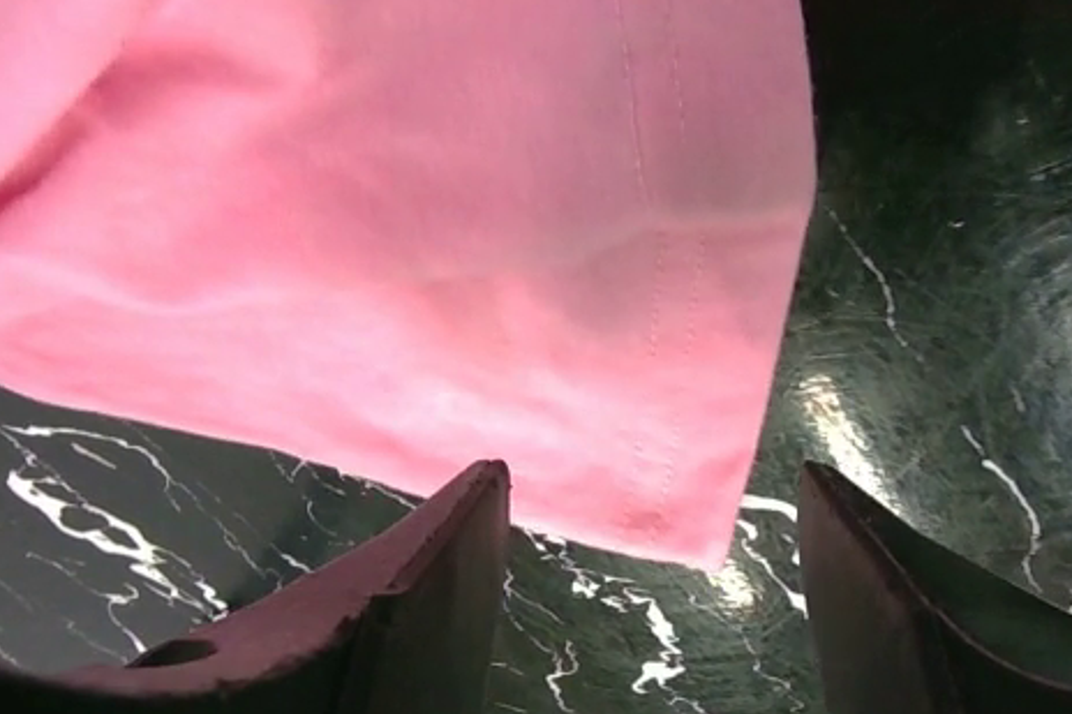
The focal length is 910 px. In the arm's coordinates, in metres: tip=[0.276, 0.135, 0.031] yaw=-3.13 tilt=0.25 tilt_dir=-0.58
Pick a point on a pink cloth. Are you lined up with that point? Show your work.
Pink cloth: pixel (361, 137)
Where the gripper would land: (675, 395)
Gap right in the picture ≈ -0.048 m
Gap up in the picture ≈ 0.049 m
Picture right, in the arm's axes = (cos(yaw), sin(yaw)) = (cos(-3.13), sin(-3.13)) = (-1.000, -0.012)
Picture up, in the arm's axes = (-sin(yaw), cos(yaw)) = (0.012, -1.000)
Move = gap right * picture right + gap up * picture up = -0.048 * (-1.000, -0.012) + 0.049 * (0.012, -1.000) = (0.049, -0.048) m
Goal = tip + move = (0.276, 0.135) + (0.049, -0.048) = (0.325, 0.087) m
Length of the move = sqrt(0.049^2 + (-0.048)^2) = 0.069 m
Lined up (within 0.02 m)? 0.069 >= 0.02, so no
